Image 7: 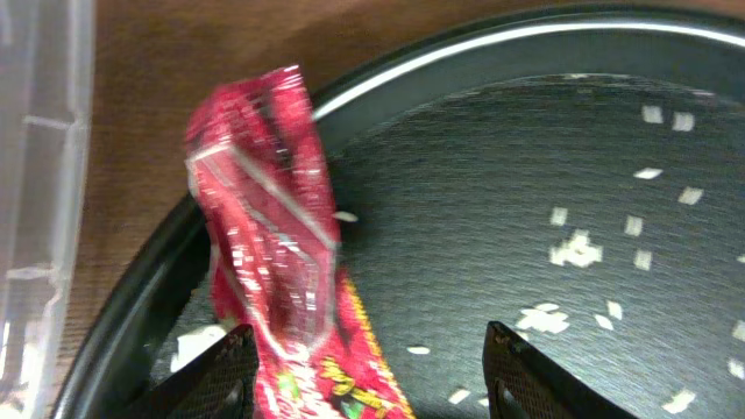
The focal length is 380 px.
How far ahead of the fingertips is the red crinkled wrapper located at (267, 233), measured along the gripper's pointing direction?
1.6 centimetres.

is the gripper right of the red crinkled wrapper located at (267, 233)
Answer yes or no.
Yes.

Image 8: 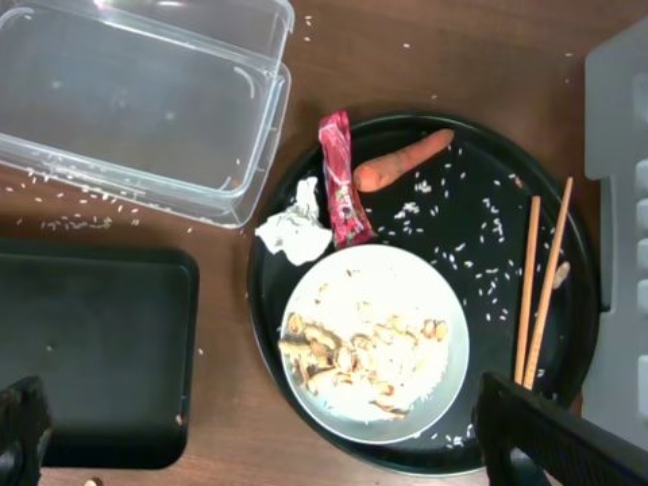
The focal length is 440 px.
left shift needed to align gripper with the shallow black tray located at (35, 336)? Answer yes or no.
Yes.

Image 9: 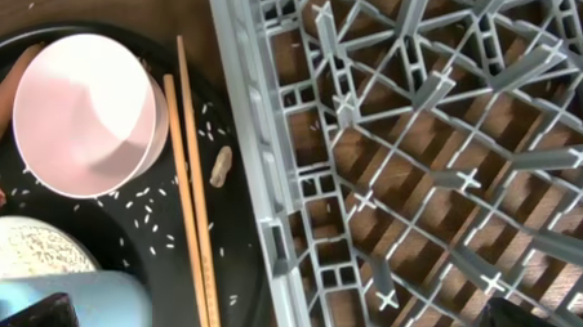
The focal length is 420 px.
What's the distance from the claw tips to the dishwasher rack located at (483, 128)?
24.9 centimetres.

